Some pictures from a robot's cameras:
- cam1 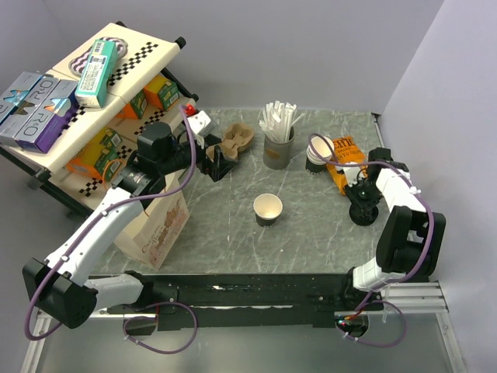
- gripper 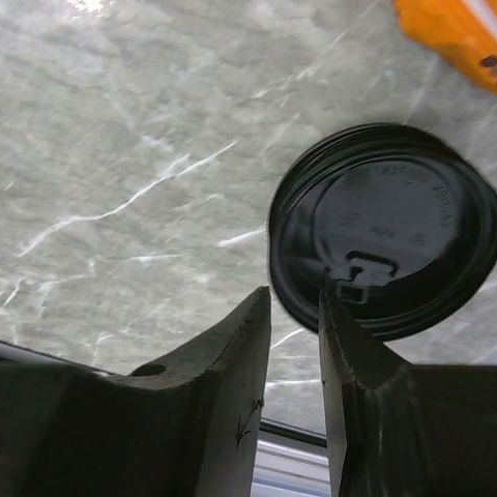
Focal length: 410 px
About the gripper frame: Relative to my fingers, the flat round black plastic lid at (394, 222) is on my right.
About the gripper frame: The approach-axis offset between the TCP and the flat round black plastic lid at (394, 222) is 3 cm.
